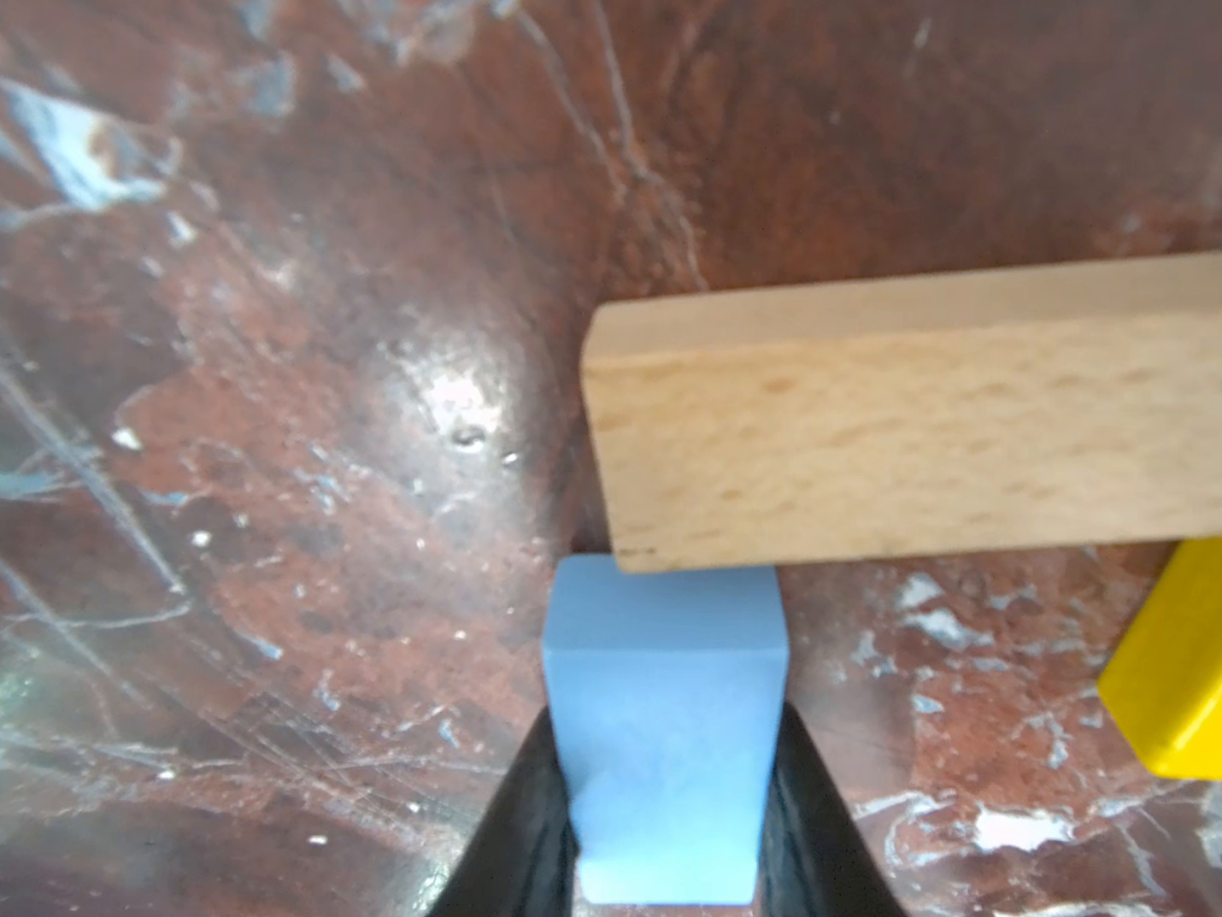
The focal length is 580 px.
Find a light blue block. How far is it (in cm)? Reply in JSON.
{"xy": [664, 651], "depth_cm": 6.7}
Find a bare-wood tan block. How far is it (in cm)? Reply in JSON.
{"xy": [1182, 395], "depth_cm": 5.2}
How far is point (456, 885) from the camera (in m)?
0.06
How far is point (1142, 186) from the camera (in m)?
0.06
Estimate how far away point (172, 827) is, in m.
0.12
